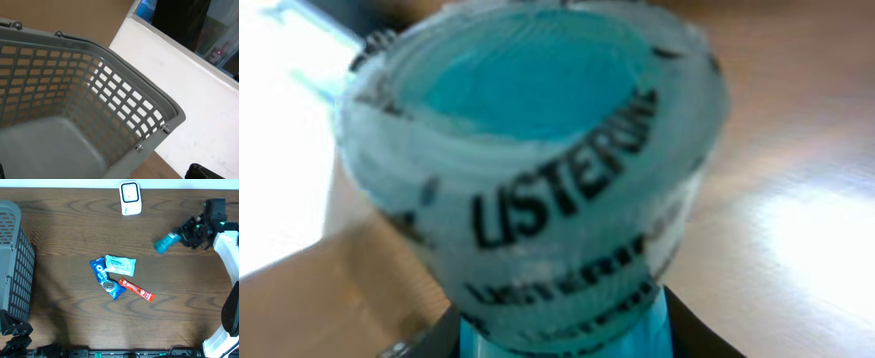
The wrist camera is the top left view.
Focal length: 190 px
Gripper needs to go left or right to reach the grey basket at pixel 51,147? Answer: Left
